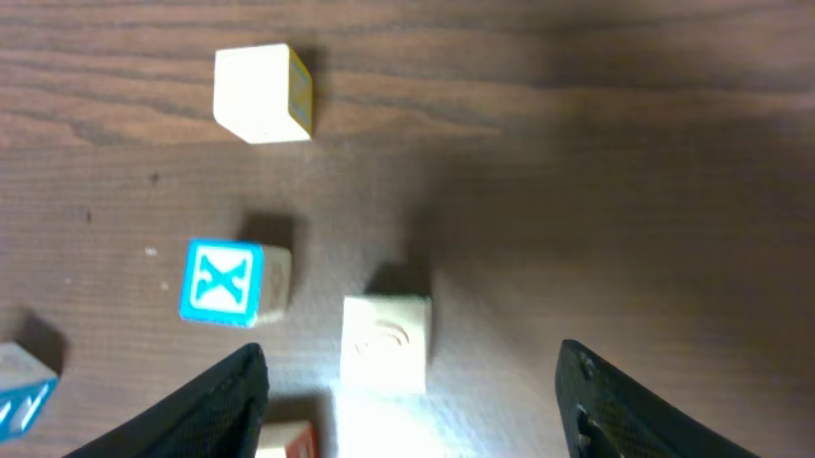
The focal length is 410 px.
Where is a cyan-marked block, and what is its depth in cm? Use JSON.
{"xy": [238, 271], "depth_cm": 15.3}
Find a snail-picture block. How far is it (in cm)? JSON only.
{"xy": [386, 319], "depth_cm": 14.8}
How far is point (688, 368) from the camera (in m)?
0.159
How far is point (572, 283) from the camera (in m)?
0.168
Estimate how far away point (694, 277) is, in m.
0.163
